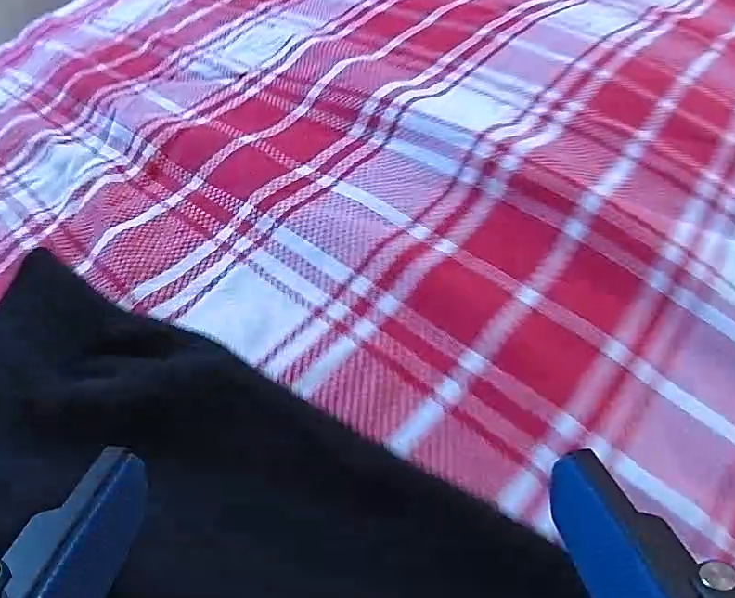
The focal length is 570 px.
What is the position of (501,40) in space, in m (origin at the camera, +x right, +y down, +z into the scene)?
(0.086, -0.162, 0.327)

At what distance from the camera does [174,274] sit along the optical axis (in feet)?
0.780

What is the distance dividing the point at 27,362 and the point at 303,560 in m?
0.131

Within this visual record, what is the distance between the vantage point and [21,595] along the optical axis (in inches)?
2.42

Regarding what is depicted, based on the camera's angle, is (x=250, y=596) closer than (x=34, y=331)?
Yes

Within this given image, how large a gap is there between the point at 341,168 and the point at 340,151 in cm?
1.4

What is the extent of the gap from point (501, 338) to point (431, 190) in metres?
0.081

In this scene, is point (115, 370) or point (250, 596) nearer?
point (250, 596)

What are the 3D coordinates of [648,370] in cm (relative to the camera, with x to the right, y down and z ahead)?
(10.5, 2.7, 19.5)

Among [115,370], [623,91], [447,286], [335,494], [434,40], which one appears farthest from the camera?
[434,40]

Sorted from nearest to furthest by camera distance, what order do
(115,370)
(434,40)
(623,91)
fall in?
(115,370) < (623,91) < (434,40)

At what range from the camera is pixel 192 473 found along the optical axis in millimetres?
173

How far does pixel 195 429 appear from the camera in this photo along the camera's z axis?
17.9cm

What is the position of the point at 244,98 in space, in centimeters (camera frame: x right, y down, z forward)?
(-7.1, -11.7, 31.5)

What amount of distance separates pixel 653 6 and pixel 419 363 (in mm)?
375

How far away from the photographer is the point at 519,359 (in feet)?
0.666

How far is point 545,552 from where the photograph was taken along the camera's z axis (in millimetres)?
155

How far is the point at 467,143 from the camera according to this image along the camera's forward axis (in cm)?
26.8

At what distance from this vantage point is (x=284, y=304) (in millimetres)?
225

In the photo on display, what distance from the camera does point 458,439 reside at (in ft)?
0.615

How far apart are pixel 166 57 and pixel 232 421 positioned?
29.3 cm

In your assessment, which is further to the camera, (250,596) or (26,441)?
(26,441)

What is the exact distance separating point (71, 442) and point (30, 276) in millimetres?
79
